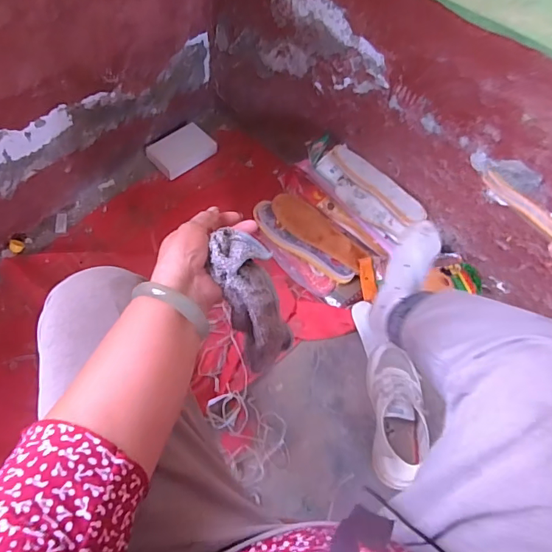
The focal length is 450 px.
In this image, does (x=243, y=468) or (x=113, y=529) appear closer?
(x=113, y=529)

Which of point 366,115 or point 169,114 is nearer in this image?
point 366,115

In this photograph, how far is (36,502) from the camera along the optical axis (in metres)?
0.265

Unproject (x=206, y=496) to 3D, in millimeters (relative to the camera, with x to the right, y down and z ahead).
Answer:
(-63, 193, 412)

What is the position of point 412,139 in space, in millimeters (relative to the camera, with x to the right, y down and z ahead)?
(262, -266, 866)

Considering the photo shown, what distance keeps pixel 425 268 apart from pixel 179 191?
60.0 cm

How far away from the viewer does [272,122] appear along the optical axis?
1117 millimetres

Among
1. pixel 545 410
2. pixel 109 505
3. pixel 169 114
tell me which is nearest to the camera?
pixel 109 505

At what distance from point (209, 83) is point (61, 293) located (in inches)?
35.05

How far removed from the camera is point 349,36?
801mm

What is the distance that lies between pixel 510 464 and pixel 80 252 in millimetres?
877

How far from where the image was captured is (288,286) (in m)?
0.970

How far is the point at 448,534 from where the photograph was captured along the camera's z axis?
42.6 cm

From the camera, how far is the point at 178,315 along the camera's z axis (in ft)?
1.216

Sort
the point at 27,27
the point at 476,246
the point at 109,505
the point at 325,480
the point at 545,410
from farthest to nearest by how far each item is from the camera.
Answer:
the point at 476,246
the point at 325,480
the point at 27,27
the point at 545,410
the point at 109,505

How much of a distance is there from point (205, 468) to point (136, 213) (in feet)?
2.438

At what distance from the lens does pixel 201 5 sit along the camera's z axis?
0.939m

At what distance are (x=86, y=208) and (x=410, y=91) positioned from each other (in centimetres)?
74.6

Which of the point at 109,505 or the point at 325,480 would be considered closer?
the point at 109,505

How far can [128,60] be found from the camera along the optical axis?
88.3 centimetres

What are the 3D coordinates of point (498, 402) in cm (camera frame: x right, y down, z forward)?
(20.3, 11.4, 44.3)

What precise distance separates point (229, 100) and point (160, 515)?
40.16 inches

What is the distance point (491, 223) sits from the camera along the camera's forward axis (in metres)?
0.891
